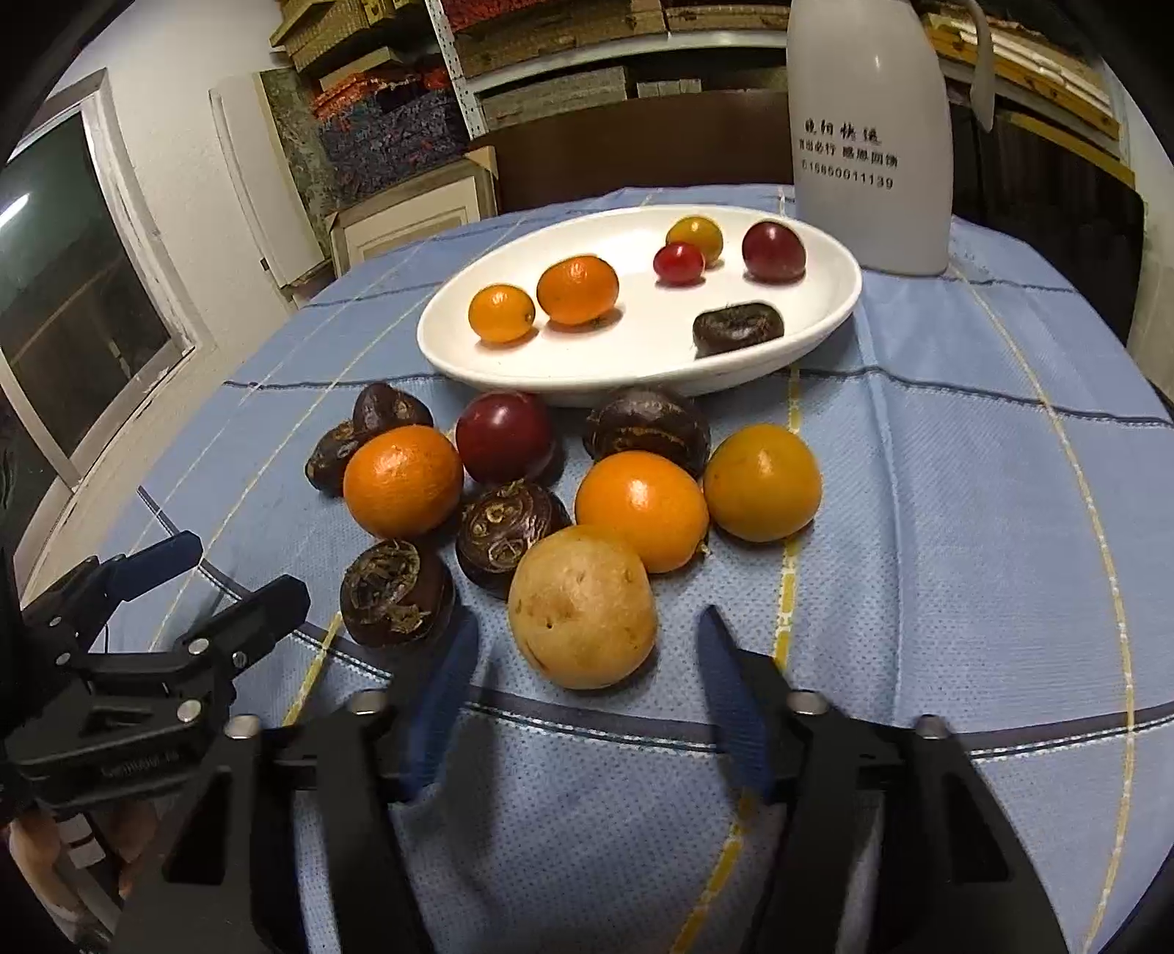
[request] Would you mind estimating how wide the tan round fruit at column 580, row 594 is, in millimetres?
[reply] 36 mm
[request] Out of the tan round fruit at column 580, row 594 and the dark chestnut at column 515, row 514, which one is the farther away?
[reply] the dark chestnut
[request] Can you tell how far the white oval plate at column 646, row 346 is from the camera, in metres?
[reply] 0.219 m
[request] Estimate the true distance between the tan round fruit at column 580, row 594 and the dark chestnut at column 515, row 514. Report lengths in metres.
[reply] 0.048 m
